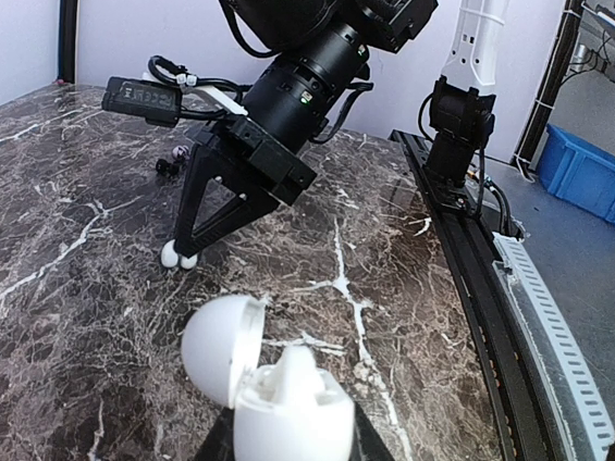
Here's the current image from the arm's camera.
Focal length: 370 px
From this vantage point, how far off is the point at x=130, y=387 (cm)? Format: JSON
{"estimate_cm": 18.1}
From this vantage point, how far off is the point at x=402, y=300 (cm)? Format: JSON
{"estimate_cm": 29.7}
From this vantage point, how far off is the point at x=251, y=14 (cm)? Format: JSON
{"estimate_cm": 19.9}
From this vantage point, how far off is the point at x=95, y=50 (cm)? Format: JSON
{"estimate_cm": 65.3}
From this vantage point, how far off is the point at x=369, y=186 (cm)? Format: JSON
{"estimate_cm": 46.6}
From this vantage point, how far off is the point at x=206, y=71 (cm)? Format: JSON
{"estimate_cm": 67.1}
